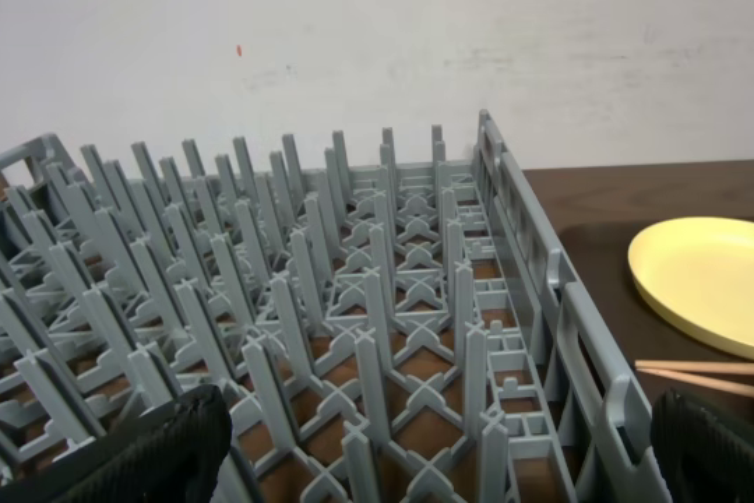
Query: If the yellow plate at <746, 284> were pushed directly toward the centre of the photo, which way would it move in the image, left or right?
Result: left
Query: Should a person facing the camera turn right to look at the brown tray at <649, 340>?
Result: no
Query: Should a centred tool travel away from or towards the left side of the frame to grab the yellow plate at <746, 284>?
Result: away from
